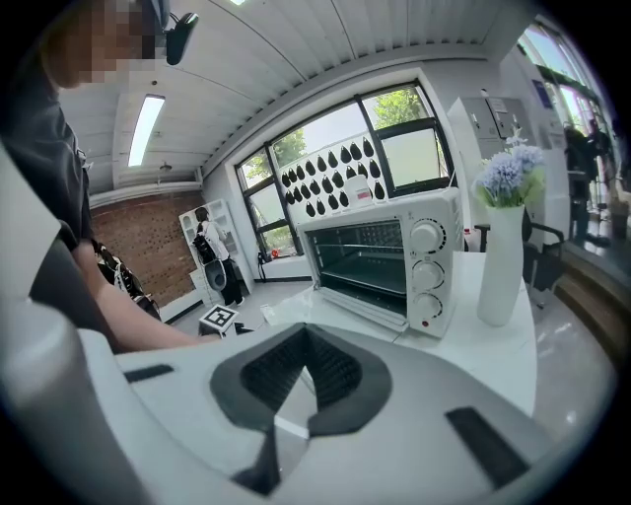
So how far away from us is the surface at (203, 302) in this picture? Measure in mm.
Close to 2705 millimeters.
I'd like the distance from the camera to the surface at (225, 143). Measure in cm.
The depth is 231.9 centimeters.
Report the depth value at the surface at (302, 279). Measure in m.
2.729 meters or so.
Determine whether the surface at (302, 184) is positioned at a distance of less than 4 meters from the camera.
yes
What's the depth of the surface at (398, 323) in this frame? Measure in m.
Its depth is about 0.279 meters.
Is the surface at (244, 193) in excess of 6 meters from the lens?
no
